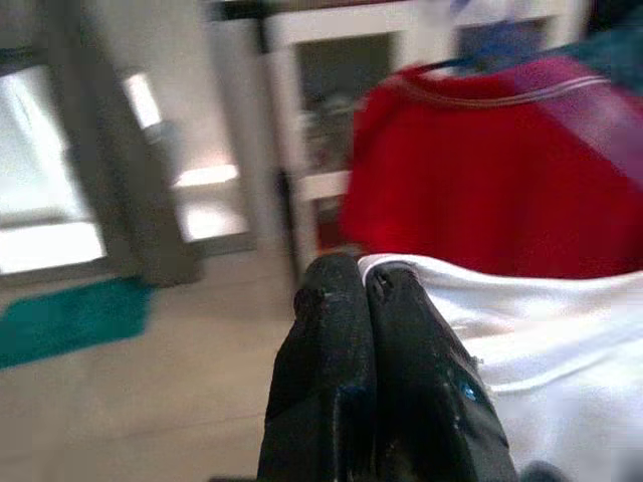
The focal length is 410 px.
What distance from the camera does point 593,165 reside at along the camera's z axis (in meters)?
0.387

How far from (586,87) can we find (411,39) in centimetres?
61.1

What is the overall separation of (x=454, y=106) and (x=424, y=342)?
0.439 metres

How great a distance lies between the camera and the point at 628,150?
1.200 feet

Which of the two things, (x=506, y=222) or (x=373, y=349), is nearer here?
(x=373, y=349)

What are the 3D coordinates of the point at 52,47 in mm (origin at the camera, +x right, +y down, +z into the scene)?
(-649, -453, 956)

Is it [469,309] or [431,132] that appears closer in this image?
[469,309]

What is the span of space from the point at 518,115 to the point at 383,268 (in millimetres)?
394

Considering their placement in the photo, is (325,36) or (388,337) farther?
(325,36)

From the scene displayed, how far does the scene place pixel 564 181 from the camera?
0.409m

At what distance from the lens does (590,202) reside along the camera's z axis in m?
0.402

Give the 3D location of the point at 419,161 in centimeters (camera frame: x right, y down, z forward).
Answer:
(11.2, -9.9, 51.2)

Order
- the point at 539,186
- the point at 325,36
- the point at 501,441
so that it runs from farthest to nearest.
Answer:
the point at 325,36, the point at 539,186, the point at 501,441

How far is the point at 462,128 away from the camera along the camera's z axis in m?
0.455

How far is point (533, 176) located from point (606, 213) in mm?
74

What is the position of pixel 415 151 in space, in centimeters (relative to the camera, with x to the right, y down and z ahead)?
(10.7, -11.1, 51.0)

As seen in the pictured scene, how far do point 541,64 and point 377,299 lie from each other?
40.2cm

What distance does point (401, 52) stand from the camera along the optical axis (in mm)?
908

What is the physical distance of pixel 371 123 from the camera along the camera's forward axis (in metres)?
0.542

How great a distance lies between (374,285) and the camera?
0.079 meters

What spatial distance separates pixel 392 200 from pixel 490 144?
15.4cm

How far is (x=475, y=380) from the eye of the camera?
6.0cm

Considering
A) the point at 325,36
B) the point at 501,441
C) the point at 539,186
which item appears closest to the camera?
the point at 501,441
